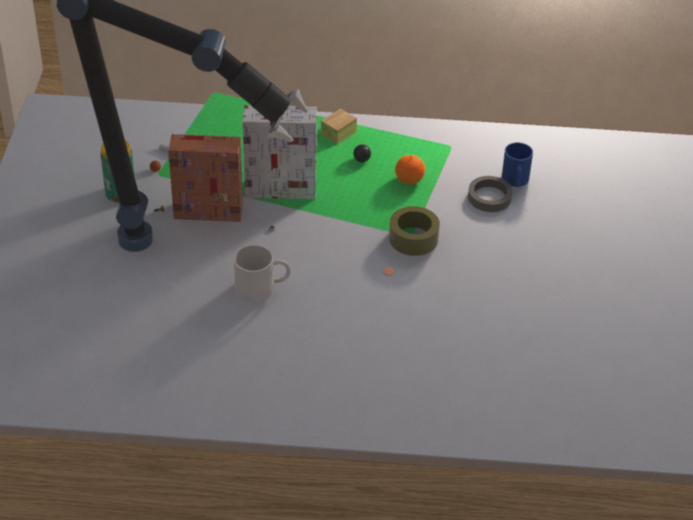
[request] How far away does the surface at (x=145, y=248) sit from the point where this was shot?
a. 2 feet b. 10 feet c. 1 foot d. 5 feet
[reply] b.
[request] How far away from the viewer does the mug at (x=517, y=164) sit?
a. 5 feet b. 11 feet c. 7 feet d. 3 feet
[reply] b.
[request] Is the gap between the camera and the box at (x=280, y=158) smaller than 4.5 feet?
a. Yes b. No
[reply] b.
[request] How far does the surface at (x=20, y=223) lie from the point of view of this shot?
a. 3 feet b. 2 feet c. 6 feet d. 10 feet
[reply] d.
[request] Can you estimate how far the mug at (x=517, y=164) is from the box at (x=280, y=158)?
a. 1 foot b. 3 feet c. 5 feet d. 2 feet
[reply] d.
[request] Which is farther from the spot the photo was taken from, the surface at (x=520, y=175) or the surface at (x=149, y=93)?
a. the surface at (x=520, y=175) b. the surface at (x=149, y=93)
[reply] b.
